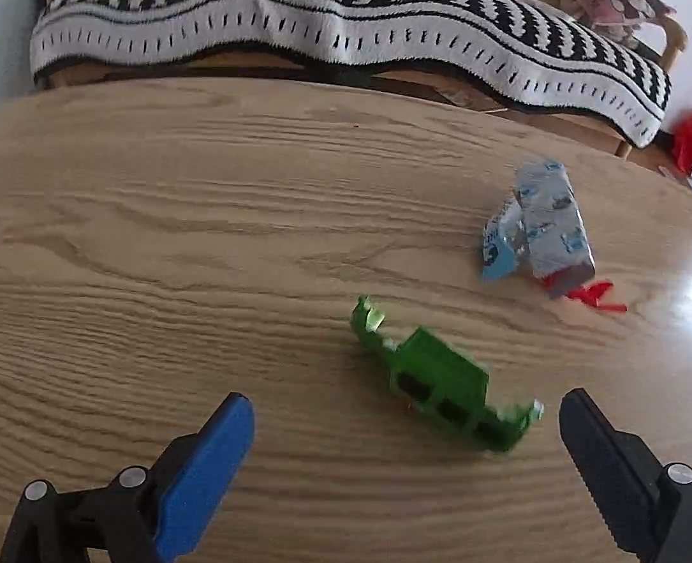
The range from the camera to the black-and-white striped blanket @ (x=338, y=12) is 0.633 m.
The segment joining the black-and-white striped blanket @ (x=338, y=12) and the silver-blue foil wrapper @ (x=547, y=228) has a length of 0.681 m.
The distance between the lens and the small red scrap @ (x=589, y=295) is 0.197 m.
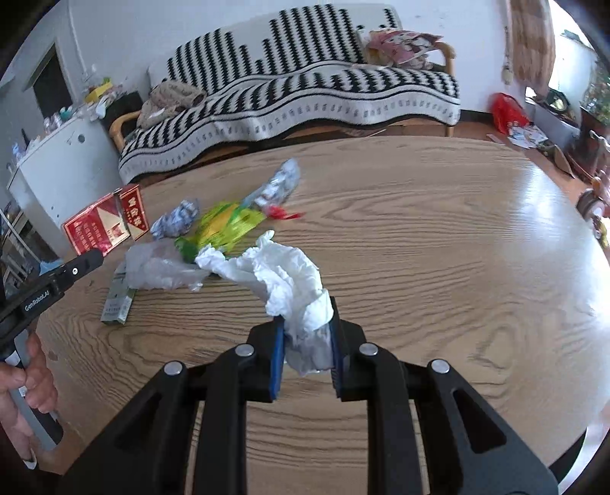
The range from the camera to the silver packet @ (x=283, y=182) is 0.288 m.
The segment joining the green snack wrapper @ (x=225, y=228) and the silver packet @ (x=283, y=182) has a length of 0.102 m.
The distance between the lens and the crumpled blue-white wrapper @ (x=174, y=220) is 0.287 m.
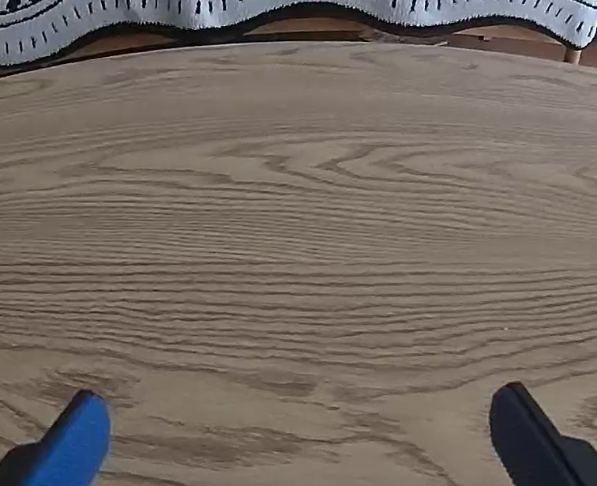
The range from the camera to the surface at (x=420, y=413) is 0.196 m.
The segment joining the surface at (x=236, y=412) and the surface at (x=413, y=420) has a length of 0.077 m.
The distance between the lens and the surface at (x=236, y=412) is 0.200 m.
